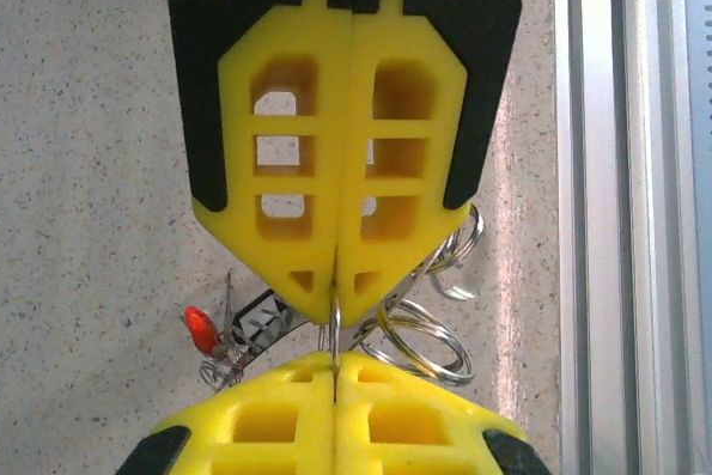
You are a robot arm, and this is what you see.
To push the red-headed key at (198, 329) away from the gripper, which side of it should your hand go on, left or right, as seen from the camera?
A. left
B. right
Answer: B
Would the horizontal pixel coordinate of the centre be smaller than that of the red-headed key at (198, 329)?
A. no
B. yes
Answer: A
